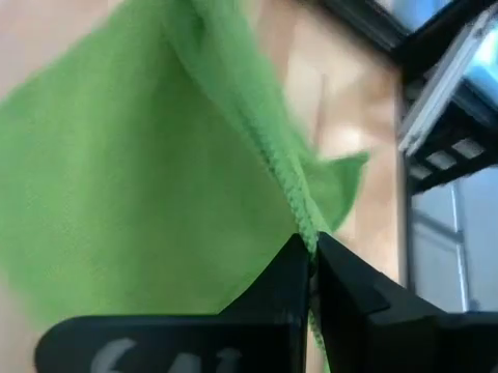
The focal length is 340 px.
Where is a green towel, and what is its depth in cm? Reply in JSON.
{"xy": [136, 180], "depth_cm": 19.3}
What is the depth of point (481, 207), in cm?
206.9
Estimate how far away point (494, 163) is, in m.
0.490
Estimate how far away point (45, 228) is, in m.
0.161
